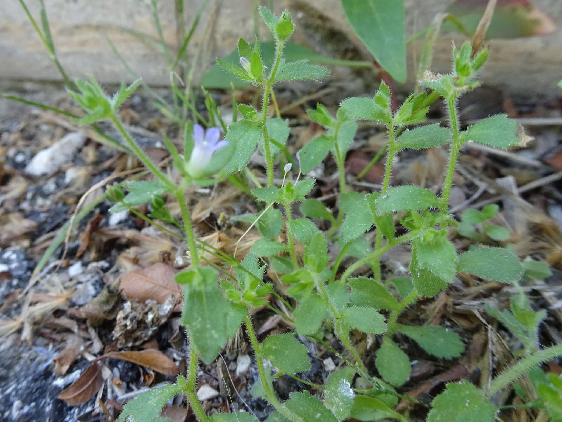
Could you figure out which of the pale blue flower and the fallen dead leaf near (146, 360) is farther away?
=> the fallen dead leaf
Roughly how long would you say the fallen dead leaf near (146, 360) is? Answer in meters. No need to be exact.
=> 0.02 metres
How long is the pale blue flower at its longest point? Answer in meters. No need to be exact.
=> 0.01 metres
